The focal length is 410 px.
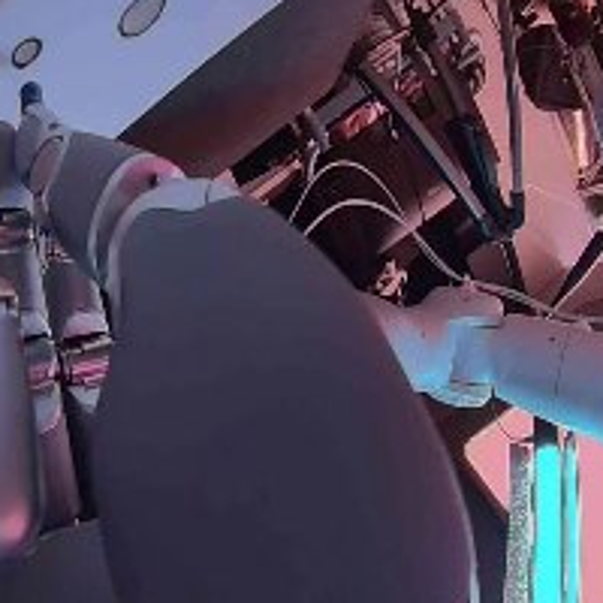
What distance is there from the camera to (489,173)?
70.0 cm

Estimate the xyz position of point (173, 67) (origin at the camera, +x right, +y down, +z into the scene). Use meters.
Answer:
(-0.066, -0.106, 0.205)

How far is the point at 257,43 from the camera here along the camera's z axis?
277mm

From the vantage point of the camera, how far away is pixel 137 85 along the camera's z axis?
0.622ft

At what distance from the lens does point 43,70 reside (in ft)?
0.390

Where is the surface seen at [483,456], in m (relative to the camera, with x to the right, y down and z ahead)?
(1.163, 0.743, 2.447)

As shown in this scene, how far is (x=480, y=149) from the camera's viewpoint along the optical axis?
692 mm

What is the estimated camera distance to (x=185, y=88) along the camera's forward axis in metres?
0.253

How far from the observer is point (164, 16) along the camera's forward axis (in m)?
0.153

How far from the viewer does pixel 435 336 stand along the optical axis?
47.5 centimetres

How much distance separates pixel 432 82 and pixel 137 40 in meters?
0.751

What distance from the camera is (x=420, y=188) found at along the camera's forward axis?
1506 millimetres

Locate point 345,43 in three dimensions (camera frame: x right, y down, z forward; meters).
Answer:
(0.065, -0.238, 0.454)

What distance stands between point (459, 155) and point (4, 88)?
78.1 cm
